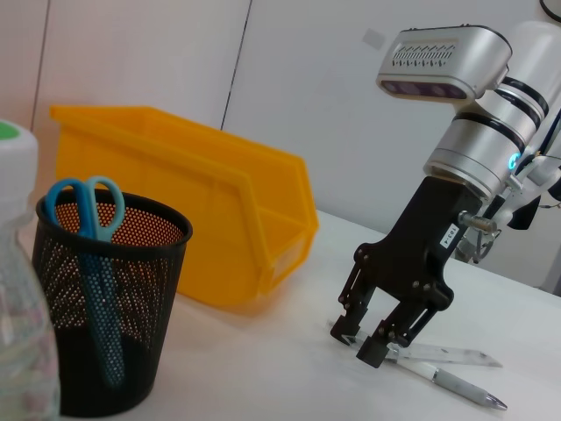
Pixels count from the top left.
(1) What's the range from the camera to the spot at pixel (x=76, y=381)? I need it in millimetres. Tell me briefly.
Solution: The camera is separated from the spot at pixel (x=76, y=381) by 289 millimetres.
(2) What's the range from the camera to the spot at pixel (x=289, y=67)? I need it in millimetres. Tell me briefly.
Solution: The camera is separated from the spot at pixel (x=289, y=67) by 824 millimetres.
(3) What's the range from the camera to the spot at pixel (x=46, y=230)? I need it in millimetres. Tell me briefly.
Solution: The camera is separated from the spot at pixel (x=46, y=230) by 275 millimetres.
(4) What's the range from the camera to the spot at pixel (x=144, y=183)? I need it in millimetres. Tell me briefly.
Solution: The camera is separated from the spot at pixel (x=144, y=183) by 424 millimetres.
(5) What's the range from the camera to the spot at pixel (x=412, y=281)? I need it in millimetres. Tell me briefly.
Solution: The camera is separated from the spot at pixel (x=412, y=281) by 386 millimetres.
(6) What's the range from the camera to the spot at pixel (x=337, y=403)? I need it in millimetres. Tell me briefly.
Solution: The camera is separated from the spot at pixel (x=337, y=403) by 365 millimetres.
